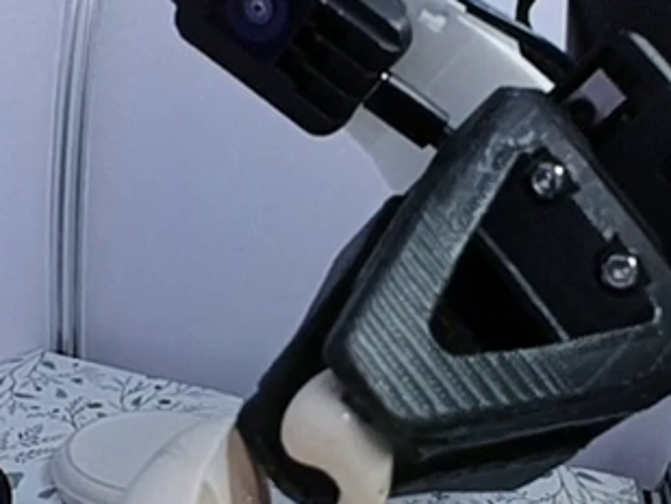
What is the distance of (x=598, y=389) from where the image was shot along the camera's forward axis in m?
0.107

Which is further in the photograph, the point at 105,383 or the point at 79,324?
the point at 79,324

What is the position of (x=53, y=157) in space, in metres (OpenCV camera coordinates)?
(-0.343, -0.120, 0.858)

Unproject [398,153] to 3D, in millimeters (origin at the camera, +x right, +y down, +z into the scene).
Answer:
(15, -24, 180)

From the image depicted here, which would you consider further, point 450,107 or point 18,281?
point 18,281

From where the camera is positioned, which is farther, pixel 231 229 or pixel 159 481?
pixel 231 229

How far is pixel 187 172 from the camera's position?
0.833m

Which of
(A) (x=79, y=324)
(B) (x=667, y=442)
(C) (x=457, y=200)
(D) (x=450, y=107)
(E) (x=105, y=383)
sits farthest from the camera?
(A) (x=79, y=324)

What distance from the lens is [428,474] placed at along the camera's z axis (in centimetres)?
9.8

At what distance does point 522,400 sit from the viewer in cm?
9.8

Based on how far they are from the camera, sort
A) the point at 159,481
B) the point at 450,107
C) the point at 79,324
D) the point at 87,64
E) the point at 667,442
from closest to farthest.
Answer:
the point at 159,481 < the point at 450,107 < the point at 667,442 < the point at 87,64 < the point at 79,324

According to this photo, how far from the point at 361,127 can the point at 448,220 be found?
74mm

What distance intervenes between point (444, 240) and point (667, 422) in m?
0.705

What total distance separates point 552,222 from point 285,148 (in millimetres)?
675

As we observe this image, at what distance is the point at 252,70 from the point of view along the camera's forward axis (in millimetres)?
168

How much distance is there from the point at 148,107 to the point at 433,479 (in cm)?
80.1

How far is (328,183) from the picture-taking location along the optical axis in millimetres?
780

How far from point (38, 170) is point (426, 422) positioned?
0.839 meters

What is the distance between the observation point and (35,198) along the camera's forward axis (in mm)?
839

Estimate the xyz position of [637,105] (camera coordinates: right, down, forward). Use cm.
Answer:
(6.3, -3.2, 14.5)

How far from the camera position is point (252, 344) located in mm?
836

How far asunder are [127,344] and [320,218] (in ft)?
0.998

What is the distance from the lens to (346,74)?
0.534 ft
